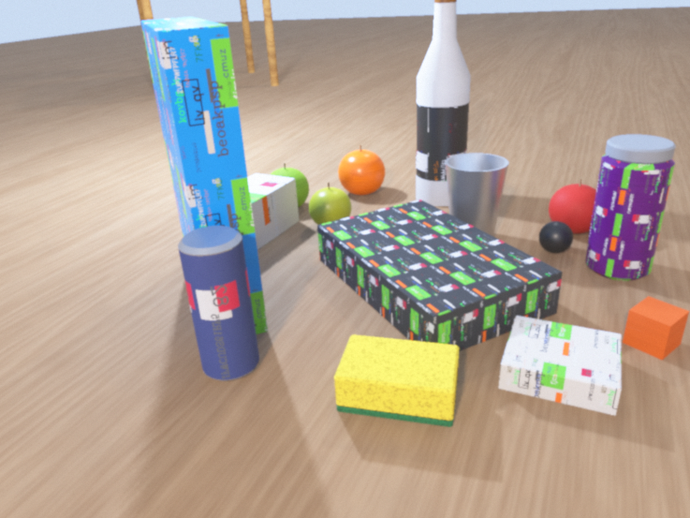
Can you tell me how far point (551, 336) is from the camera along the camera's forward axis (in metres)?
0.493

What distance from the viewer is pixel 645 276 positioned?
0.631 metres

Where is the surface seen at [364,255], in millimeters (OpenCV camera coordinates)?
(21, -4, 603)

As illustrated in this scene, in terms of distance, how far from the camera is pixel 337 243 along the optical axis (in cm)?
64.1

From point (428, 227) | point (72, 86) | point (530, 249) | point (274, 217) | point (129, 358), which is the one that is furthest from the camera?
point (72, 86)

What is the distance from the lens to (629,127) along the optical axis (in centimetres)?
119.5

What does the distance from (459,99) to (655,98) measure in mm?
928

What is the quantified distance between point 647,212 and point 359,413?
1.223ft

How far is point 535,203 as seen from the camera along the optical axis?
841 mm

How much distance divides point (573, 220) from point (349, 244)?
0.298 meters

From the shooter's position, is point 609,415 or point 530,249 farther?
point 530,249

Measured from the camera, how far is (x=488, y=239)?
62.3 cm

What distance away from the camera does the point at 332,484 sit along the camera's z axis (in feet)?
1.292

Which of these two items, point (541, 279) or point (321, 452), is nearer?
point (321, 452)

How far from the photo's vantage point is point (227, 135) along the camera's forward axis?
1.546 feet

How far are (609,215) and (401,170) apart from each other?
46.7 centimetres

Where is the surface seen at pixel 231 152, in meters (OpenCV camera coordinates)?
(-0.099, -0.093, 0.479)
